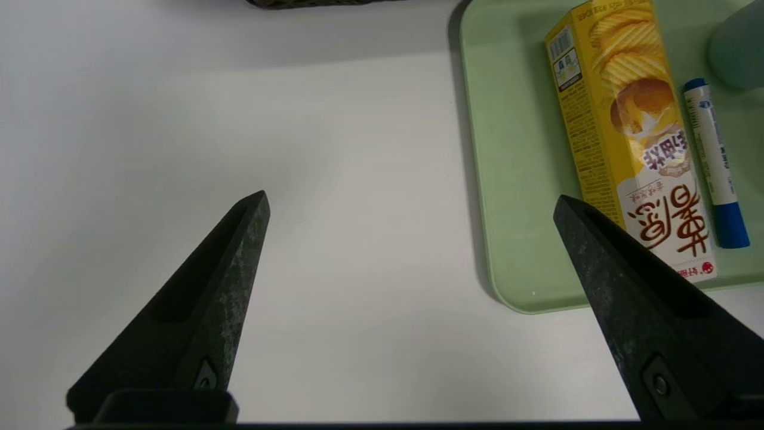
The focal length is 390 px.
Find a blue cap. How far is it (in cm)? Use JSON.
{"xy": [728, 217], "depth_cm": 31.5}
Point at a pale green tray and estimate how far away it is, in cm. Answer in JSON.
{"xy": [526, 174], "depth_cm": 32.4}
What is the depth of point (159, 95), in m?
0.317
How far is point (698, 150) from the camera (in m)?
0.330
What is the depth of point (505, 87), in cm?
32.6
